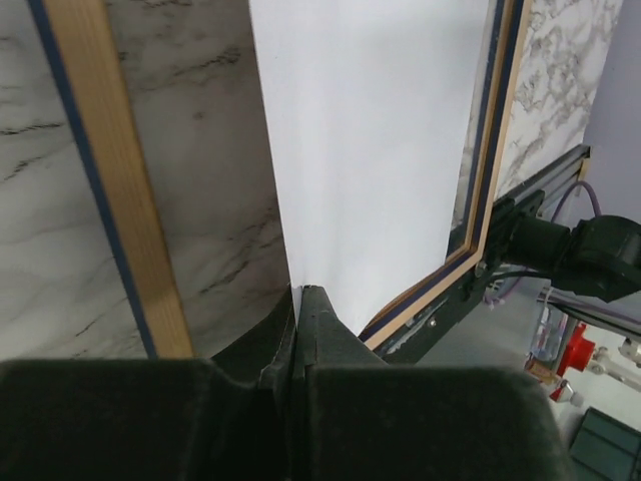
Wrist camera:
<question>Which is the closer of the two, the surface at column 384, row 302 or the surface at column 219, row 296?</question>
<answer>the surface at column 219, row 296</answer>
<question>Compute the depth of the surface at column 162, row 207 in camera coordinates.</question>
<answer>The camera is 16.6 centimeters from the surface at column 162, row 207.</answer>
<question>Farther one, the surface at column 607, row 431 or the surface at column 77, row 19?</question>
<answer>The surface at column 607, row 431, I'd say.</answer>
<question>Camera distance of the surface at column 568, row 362?</question>
<answer>About 130.5 centimeters from the camera.</answer>
<question>Give the depth of the surface at column 174, row 157 relative to the camera.</question>
<answer>Estimated at 16.3 centimeters.</answer>
<question>Please give distance of the surface at column 219, row 296 from the surface at column 162, row 207.</question>
<answer>Best guess: 5.9 centimeters.</answer>
